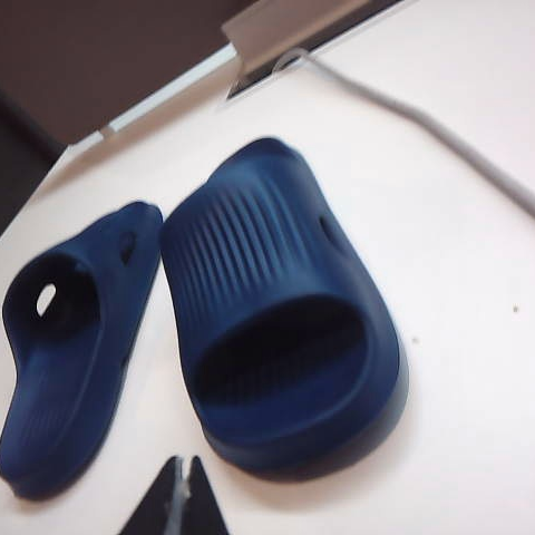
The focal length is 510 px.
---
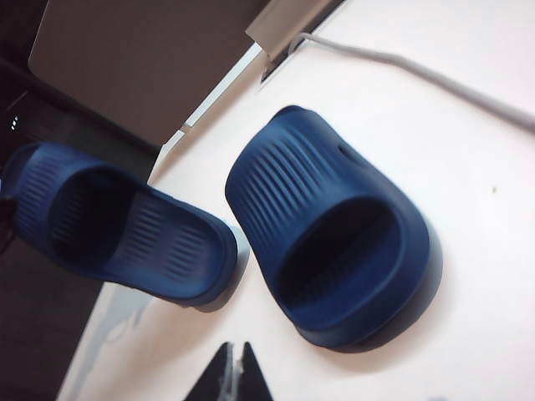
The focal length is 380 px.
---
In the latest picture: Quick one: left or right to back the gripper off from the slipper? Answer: right
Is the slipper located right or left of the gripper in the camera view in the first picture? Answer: left
